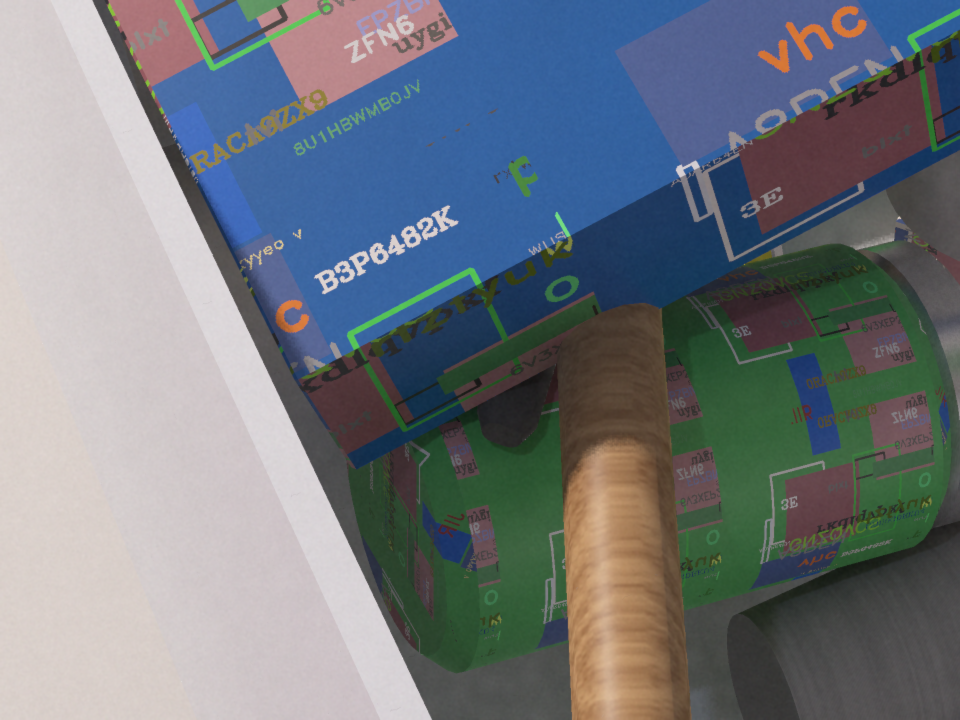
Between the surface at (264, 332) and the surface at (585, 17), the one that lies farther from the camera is the surface at (264, 332).
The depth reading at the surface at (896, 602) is 81.9cm.
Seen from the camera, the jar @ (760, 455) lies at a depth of 78.0cm.
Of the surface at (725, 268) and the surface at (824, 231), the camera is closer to the surface at (725, 268).
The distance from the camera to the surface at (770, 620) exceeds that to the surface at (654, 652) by 14.7cm.
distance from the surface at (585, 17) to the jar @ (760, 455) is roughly 12.2cm
